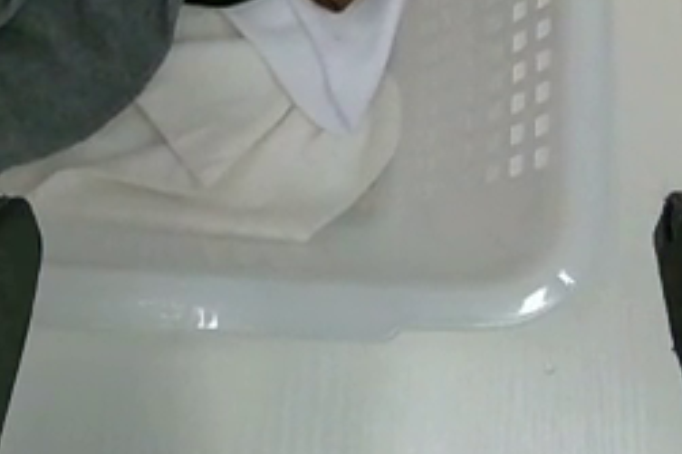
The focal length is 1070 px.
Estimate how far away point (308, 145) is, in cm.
38.6
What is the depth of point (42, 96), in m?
0.37
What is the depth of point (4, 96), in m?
0.37
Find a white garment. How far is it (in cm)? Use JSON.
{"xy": [210, 153], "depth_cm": 37.4}
